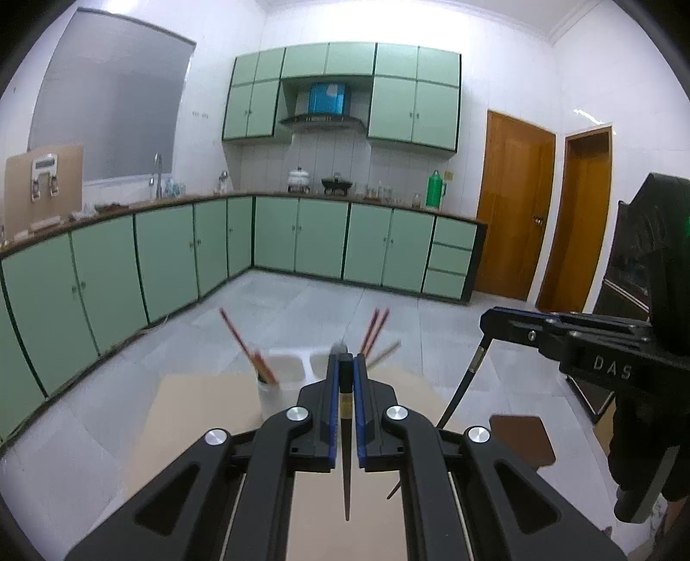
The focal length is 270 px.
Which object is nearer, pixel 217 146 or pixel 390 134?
pixel 390 134

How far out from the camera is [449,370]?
54.29 inches

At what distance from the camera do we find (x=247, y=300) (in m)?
1.919

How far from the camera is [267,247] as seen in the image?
8.035ft

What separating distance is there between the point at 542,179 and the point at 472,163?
84.5 cm

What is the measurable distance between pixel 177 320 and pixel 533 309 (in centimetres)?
329.3

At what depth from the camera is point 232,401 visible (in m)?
0.418

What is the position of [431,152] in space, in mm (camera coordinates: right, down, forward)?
(794, -1296, 2082)

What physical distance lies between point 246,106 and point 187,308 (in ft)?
6.636

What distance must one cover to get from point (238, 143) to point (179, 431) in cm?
299.9

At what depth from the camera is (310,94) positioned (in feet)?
6.650

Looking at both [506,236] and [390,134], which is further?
[506,236]

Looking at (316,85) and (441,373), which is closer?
(441,373)

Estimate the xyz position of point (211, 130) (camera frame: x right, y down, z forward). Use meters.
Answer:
(-1.329, -1.624, 2.009)

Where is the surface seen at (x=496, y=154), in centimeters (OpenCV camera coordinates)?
(154.0, -141.8, 209.3)

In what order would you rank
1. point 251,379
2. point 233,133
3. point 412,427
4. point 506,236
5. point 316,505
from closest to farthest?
1. point 412,427
2. point 316,505
3. point 251,379
4. point 233,133
5. point 506,236

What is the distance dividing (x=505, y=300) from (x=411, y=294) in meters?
1.190

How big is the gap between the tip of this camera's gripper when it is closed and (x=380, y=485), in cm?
30.2

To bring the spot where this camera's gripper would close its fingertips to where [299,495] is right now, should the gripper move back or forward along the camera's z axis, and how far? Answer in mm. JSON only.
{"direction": "forward", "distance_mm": 147}

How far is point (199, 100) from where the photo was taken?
1.702 m

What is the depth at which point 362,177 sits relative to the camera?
2493mm

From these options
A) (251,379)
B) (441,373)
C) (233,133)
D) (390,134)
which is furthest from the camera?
(233,133)

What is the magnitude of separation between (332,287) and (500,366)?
1.516m

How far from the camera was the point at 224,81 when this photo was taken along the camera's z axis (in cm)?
186.6

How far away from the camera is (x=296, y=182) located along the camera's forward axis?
2338 mm

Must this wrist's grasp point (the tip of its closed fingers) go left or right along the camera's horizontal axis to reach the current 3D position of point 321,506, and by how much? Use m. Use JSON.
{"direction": "left", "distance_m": 0.030}

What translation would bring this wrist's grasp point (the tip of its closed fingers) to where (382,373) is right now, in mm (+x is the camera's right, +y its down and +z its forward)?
(82, 138, 416)
